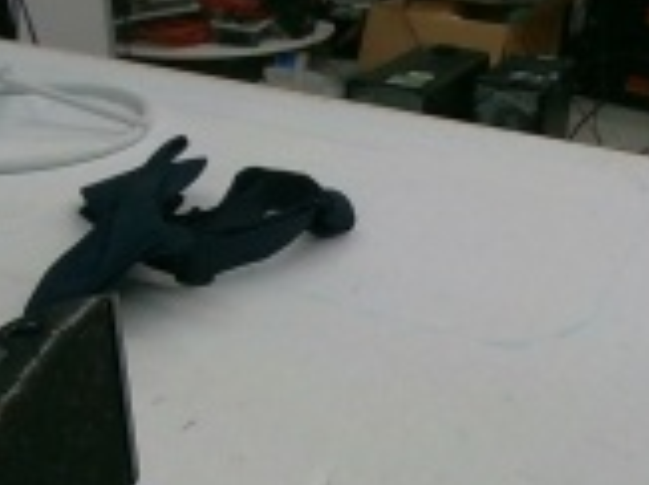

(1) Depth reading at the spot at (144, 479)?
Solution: 0.204 metres
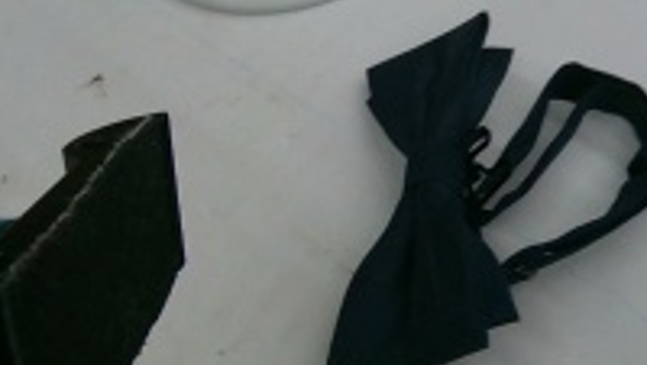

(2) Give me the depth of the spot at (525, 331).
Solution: 0.192 metres
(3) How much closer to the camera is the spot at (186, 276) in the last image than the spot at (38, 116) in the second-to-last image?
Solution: 0.245 metres
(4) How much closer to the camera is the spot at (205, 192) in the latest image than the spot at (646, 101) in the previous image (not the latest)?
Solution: 2.592 metres
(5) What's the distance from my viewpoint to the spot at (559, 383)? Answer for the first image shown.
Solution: 0.238 metres
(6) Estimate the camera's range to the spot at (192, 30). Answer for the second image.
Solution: 0.287 metres
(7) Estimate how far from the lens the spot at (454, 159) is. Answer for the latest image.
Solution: 0.201 metres
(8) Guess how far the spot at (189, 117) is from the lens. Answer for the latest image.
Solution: 0.261 metres
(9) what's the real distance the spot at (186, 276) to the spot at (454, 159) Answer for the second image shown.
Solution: 0.090 metres
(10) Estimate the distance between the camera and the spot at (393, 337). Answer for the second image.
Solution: 0.179 metres
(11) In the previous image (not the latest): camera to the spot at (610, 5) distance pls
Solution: 2.740 metres
